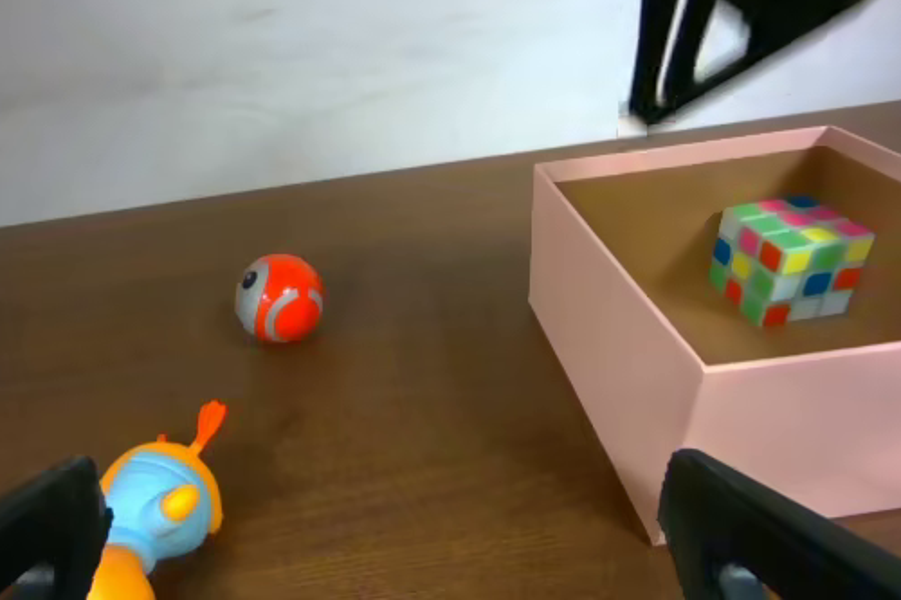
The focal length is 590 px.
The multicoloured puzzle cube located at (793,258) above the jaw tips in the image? Yes.
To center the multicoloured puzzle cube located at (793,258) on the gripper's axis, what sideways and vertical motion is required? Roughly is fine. In gripper coordinates, pointing the fingers straight at the multicoloured puzzle cube located at (793,258) calls for a shift of 23 centimeters right and 6 centimeters down.
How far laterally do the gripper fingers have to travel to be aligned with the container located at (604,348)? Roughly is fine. Roughly 11 centimeters right for the container located at (604,348).
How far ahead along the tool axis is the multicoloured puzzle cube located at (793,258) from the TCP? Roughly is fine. 23 centimeters or so.
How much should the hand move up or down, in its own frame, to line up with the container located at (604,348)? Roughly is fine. The TCP, moving up or down in the gripper's frame to center on the container located at (604,348), needs to go 9 centimeters down.
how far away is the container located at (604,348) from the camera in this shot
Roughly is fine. That's 29 centimeters.
